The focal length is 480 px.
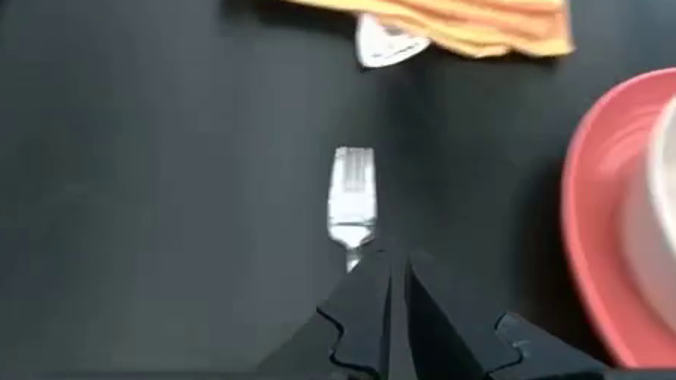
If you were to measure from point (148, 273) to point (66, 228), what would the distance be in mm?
47

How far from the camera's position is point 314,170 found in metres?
0.271

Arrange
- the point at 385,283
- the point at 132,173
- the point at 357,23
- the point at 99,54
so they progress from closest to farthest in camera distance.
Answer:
the point at 385,283
the point at 132,173
the point at 99,54
the point at 357,23

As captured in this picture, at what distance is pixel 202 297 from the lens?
23.3 centimetres

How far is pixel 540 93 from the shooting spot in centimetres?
31.7

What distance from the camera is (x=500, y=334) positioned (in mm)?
66

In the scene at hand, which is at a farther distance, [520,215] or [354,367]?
[520,215]

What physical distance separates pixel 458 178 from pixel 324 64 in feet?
0.359

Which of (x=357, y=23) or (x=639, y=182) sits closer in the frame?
(x=639, y=182)

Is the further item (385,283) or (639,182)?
(639,182)

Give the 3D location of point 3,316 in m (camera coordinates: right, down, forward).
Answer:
(-0.149, 0.057, 0.220)

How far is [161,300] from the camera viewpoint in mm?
231

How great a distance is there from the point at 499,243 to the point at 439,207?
0.038m

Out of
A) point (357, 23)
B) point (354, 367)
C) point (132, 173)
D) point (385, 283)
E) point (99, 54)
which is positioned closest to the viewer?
point (354, 367)

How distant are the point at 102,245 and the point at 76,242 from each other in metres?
0.012

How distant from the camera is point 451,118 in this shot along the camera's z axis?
0.978 ft

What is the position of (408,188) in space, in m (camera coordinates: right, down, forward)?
(0.040, -0.001, 0.273)

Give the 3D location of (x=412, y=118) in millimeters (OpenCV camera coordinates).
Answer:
(46, -44, 295)

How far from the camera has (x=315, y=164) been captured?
27.3 centimetres

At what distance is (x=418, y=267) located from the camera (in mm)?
95

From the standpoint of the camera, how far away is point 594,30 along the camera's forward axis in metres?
0.350

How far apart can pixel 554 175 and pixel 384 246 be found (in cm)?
11.9

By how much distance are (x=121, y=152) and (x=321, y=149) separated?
10.8 cm
